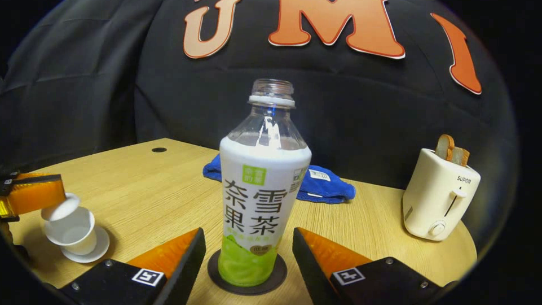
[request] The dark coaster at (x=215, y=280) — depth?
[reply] ~141 millimeters
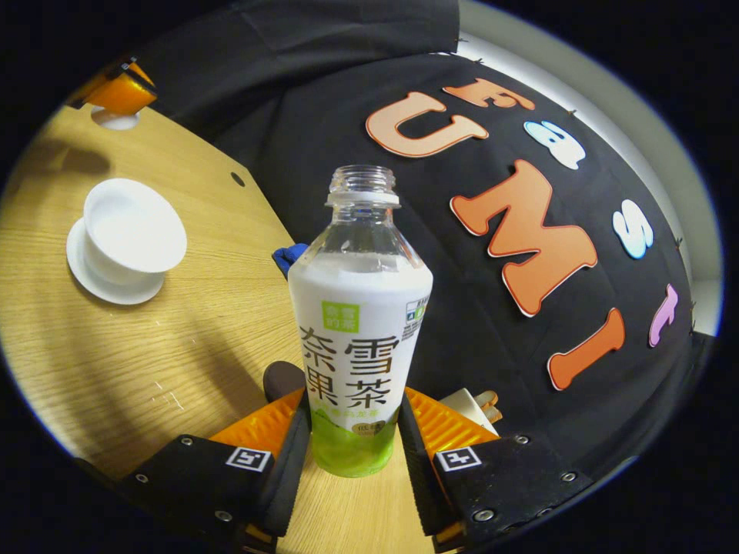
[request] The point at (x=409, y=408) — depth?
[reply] ~111 millimeters
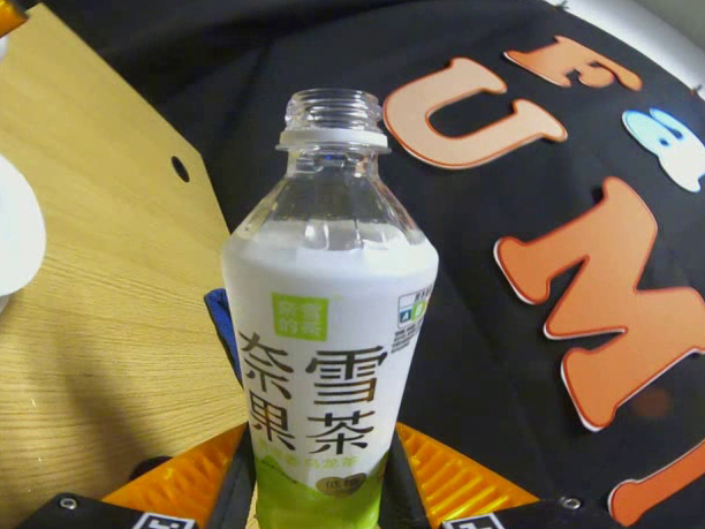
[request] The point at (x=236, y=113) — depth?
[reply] ~774 millimeters
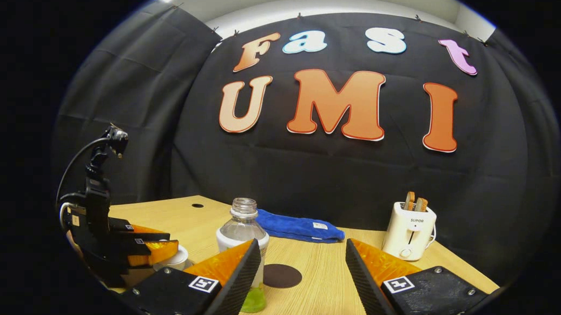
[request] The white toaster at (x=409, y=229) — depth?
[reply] ~284 millimeters
